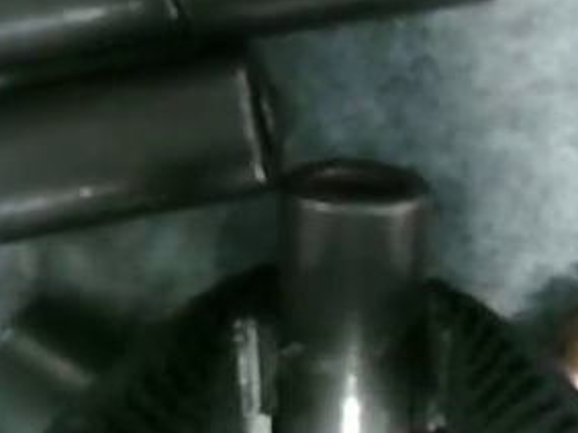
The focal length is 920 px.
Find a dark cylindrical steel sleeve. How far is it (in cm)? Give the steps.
Pixel: (121, 143)
Opposite edges: (99, 76), (122, 217)
Size in the image = √((122 − 99)² + (217 − 76)²) = 143 px
Actual size ≈ 1.5 cm
Distance = focal length × actual size / size in the image = 920 × 1.5 / 143 = 9.7 cm
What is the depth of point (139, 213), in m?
0.101
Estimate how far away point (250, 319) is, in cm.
10.5
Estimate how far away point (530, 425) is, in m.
0.092
